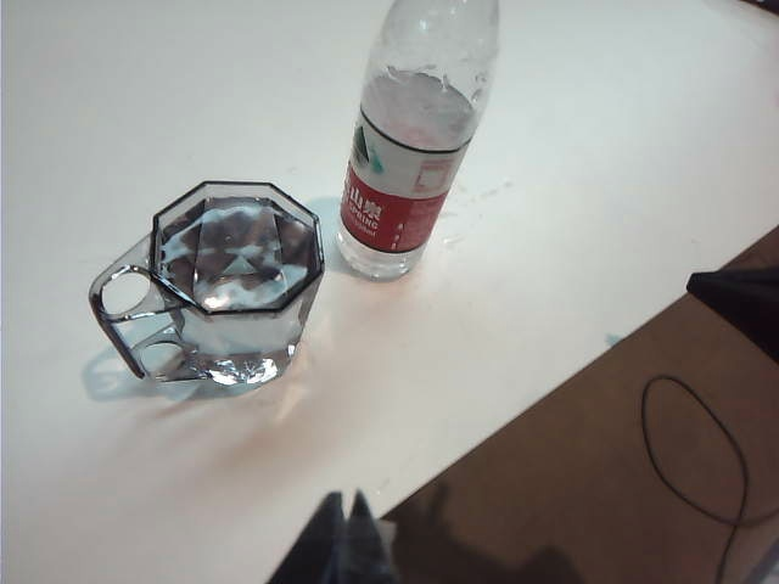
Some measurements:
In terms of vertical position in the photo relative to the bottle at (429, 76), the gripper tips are further down.
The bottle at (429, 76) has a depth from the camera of 26.9 cm.
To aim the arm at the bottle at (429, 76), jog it 2.1 cm right and 4.1 cm up.
